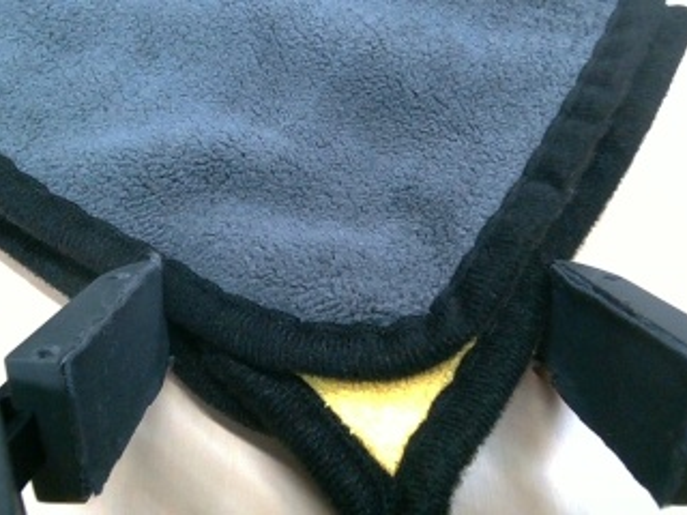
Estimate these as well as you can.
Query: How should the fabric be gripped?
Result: Gently pinch its edge
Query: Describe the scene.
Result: A fuzzy blue-grey cloth with thick black edging lies folded on a pale surface. A small yellow patch shows near its lower corner. Two dark gripper fingers sit on either side of it.
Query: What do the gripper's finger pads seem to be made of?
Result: They look like dark rubber or foam.
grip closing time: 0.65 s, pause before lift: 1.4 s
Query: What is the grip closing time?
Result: The grip closing time is 0.65 s.
Query: How much depth separates the cloth at [290, 183] from point [522, 69]? Use centimetres. No need to be exact. Say it as you would aloud.
Result: three centimetres
Query: point [413, 473] further than 16 centimetres from cam
Result: no
